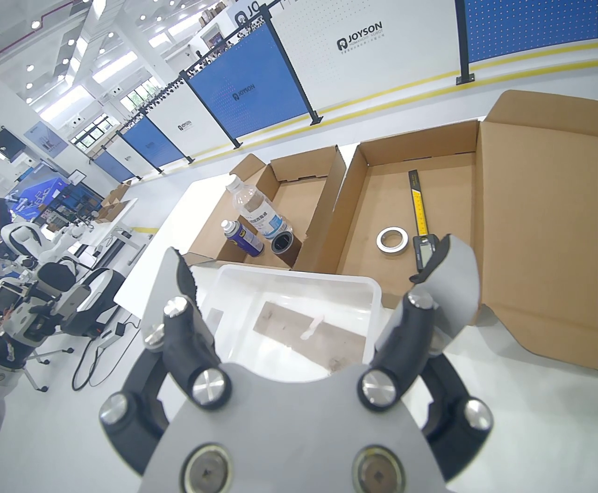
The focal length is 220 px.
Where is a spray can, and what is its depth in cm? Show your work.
Pixel: (235, 231)
Endpoints: (223, 221), (260, 253)
Span in the image = sqrt((260 - 223)^2 + (253 - 221)^2) = 49 px
Real span ≈ 11.3 cm
Depth = focal length * real span / span in the image = 220 * 11.3 / 49 = 50.7 cm
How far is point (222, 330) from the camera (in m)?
0.416
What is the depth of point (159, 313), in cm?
8.3
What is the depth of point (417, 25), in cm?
160.8
